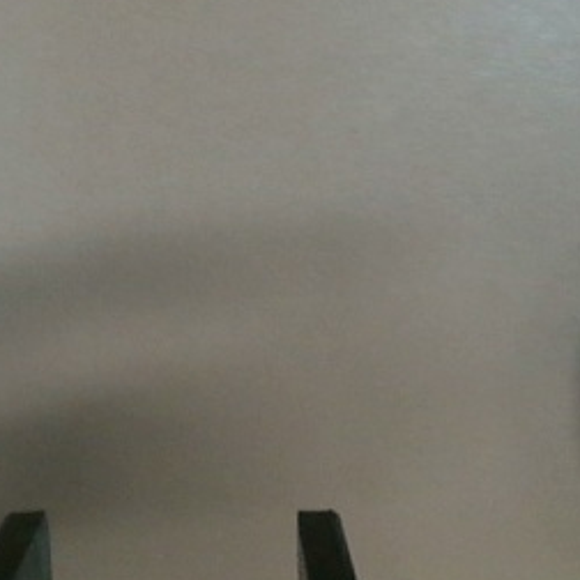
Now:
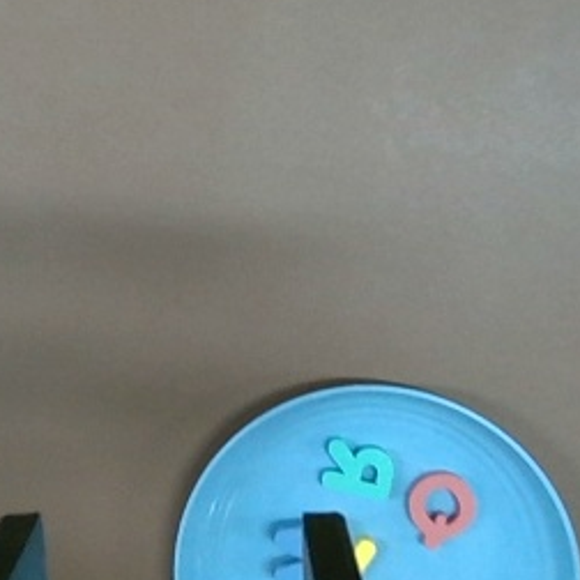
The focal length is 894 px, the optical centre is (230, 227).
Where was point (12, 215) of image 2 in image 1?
[266, 64]
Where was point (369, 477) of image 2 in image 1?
out of view
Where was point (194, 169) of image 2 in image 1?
out of view
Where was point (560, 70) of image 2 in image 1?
out of view
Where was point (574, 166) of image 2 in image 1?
out of view
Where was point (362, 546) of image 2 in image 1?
out of view
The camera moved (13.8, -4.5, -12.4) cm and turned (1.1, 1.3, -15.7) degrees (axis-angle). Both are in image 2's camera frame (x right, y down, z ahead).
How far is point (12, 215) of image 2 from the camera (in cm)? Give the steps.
In image 1: (266, 64)
Lens distortion: small
Without the rotation = (266, 64) rotated by (-1.1, -1.3, 15.7) degrees = (286, 95)
Disparity in x = 286 - 12 = 274 px
Pixels from centre = 286 - 230 = 56 px
Depth = (focal length · move right - pixels from centre · move ahead) / disparity = (894 · 13.8 - 56 · (-12.4)) / 274 = (12337.2 - (-694.4)) / 274 = 13031.6 / 274 = 47.6 cm
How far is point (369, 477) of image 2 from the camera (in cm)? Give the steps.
In image 1: out of view, so can't triangulate
Depth by eye ≈ 45.0 cm
